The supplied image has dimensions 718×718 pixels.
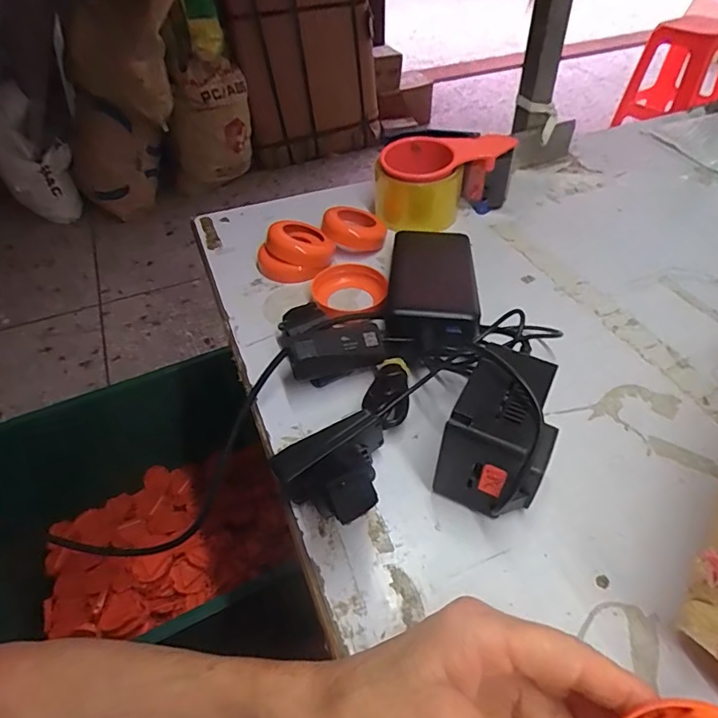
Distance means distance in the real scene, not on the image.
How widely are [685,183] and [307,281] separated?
0.472 metres

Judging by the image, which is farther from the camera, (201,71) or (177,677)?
(201,71)

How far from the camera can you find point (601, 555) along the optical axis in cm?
28.4

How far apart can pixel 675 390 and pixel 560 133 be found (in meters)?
0.398

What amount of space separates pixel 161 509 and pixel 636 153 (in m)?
1.074

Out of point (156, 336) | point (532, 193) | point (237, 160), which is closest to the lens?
point (532, 193)

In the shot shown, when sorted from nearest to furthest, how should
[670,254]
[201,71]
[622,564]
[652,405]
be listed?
1. [622,564]
2. [652,405]
3. [670,254]
4. [201,71]

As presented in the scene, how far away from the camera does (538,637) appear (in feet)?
0.630

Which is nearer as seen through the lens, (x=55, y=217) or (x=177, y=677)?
(x=177, y=677)

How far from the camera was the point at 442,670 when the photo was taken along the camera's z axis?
0.621ft

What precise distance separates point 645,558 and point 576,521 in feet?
0.130

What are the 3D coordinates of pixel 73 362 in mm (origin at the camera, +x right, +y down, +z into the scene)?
(-890, 11, 1533)

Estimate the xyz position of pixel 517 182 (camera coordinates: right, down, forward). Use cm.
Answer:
(19.2, -21.3, 59.3)

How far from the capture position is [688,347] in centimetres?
40.2

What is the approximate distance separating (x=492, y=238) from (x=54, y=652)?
0.489 meters

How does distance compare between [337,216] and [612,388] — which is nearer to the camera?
[612,388]

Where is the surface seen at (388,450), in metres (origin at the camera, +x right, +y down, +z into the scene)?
(0.020, 0.062, 0.333)

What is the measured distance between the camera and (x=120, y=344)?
1582 millimetres

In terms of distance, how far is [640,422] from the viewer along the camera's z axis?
1.146 feet

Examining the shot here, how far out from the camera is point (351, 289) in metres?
0.458

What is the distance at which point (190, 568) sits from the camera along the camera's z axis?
2.859ft

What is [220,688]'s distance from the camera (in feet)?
0.740

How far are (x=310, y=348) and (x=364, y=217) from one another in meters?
0.221
